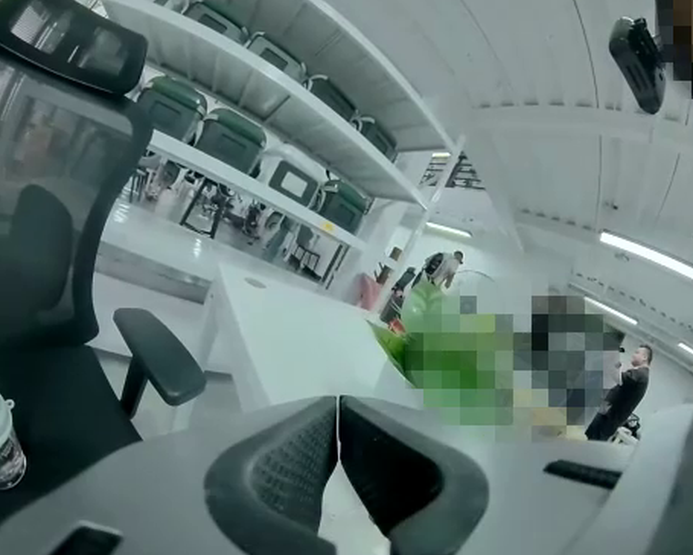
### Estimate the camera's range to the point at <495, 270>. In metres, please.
About 4.312 m.

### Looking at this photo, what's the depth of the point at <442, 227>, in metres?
About 5.341 m.

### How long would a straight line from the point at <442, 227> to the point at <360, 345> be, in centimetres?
About 549.5 cm.

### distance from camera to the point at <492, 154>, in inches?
About 97.1 in.

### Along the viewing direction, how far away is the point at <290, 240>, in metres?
About 4.449 m.

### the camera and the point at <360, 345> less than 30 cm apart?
No.

